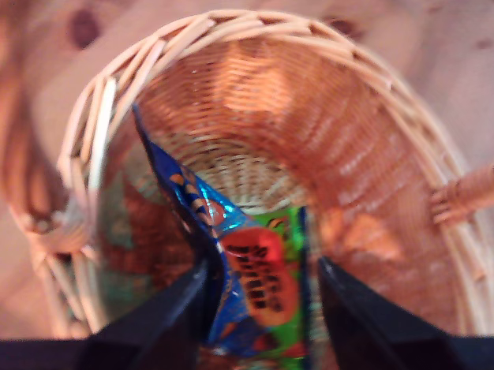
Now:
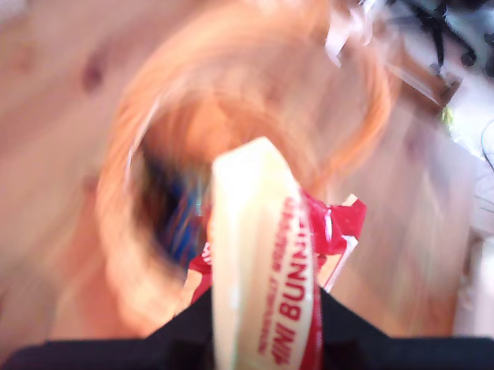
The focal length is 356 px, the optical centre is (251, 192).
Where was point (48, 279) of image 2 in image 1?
[9, 333]
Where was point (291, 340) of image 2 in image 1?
moved
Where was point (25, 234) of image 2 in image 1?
out of view
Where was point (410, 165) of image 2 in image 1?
out of view
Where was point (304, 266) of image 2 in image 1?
moved
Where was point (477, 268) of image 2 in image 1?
out of view
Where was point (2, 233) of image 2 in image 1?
out of view
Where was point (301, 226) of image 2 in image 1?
moved
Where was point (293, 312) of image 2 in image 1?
moved
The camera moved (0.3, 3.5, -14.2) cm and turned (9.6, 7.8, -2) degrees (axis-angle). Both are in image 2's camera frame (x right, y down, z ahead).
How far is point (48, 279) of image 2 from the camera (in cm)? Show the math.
In image 1: (9, 333)
Lens distortion: small
Corrected for the turn = (9, 333) rotated by (-9.6, -7.8, 2) degrees = (-105, 419)
Disparity in x = -105 - 48 = -153 px
Pixels from centre = -105 - 251 = -356 px
Depth = (focal length * move right - pixels from centre * move ahead) / disparity = (356 * 0.3 - (-356) * (-14.2)) / (-153) = (106.8 - 5055.2) / (-153) = -4948.4 / (-153) = 32.3 cm
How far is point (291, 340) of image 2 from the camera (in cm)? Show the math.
In image 1: it moved, so can't triangulate
Estimated depth: about 7.0 cm
